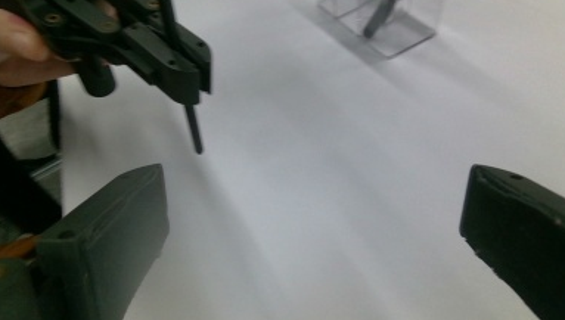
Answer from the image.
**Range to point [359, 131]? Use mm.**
246 mm

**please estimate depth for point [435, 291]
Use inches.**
6.9 in

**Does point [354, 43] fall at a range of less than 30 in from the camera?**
Yes

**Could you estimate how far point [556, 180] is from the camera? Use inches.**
7.7 in

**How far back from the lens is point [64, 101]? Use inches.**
14.0 in

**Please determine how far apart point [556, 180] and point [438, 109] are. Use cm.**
8.6 cm

